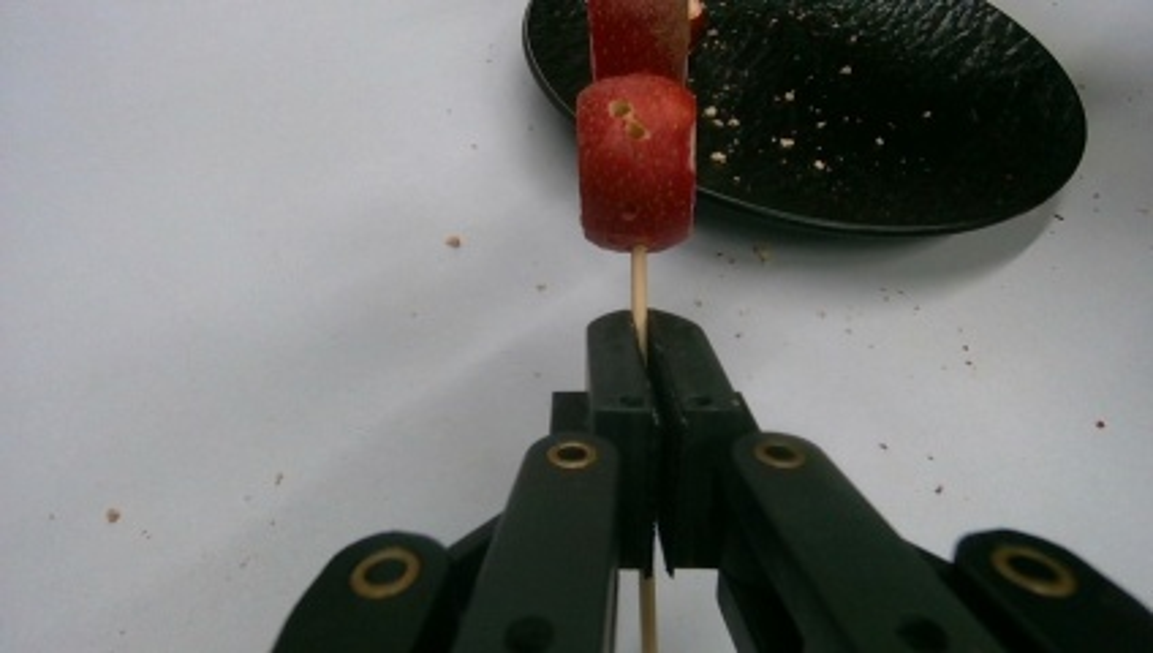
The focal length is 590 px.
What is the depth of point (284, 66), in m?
0.235
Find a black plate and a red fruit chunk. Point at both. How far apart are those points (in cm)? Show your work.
Black plate: at (896, 126), depth: about 21.9 cm
Red fruit chunk: at (634, 107), depth: about 9.0 cm
Gap in the image plane: about 11.8 cm
Depth gap = 21.9 - 9.0 = 12.9 cm
Straight-line distance = sqrt(gap in the image plane^2 + depth gap^2) = sqrt(11.8^2 + 12.9^2) = 17.5 cm
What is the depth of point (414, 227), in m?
0.187
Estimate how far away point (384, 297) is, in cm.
17.0
